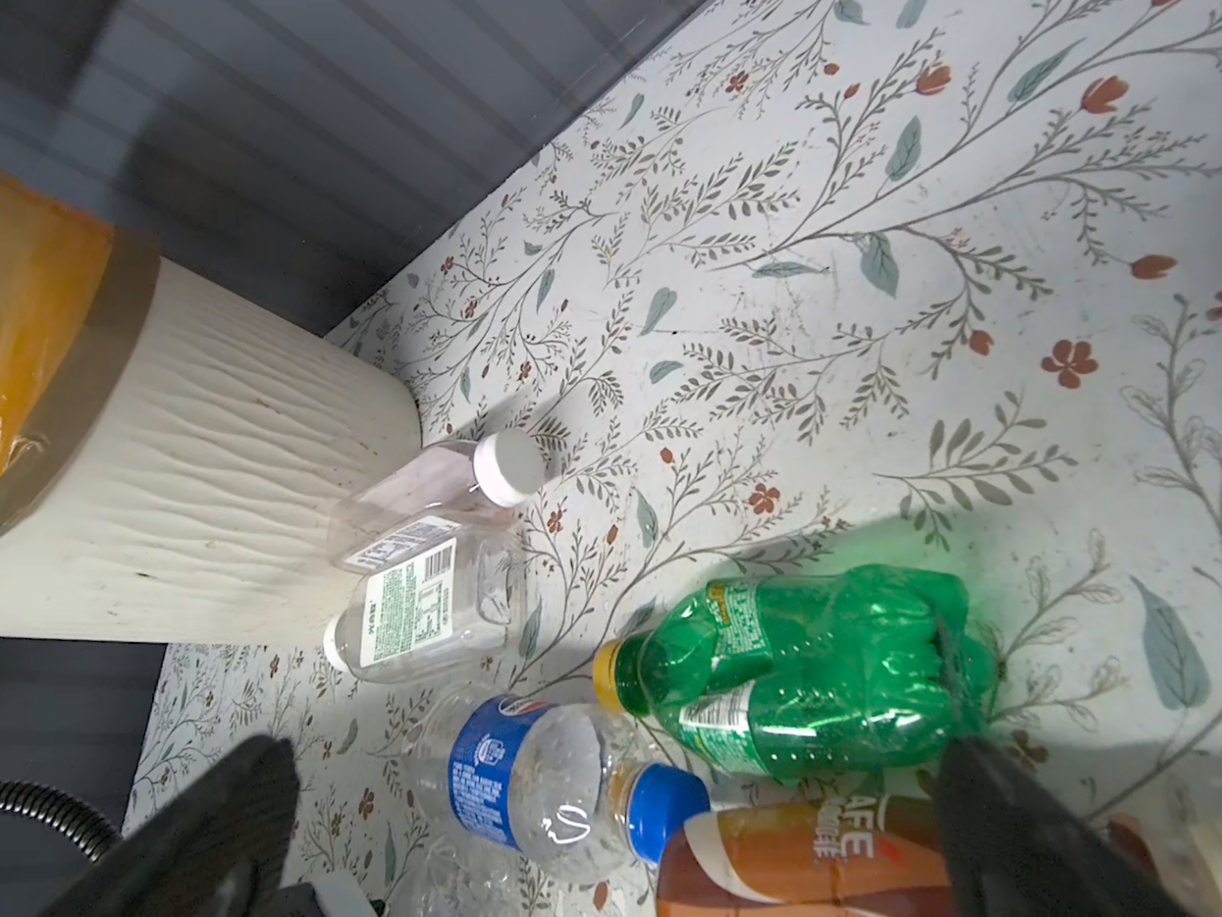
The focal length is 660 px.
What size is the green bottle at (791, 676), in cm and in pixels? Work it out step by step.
Real span ≈ 15.7 cm
Opposite edges: (598, 696), (993, 656)
Apparent span = √((993 - 598)² + (696 - 656)²) = 397 px
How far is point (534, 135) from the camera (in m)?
0.568
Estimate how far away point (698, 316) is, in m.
0.368
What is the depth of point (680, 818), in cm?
23.8
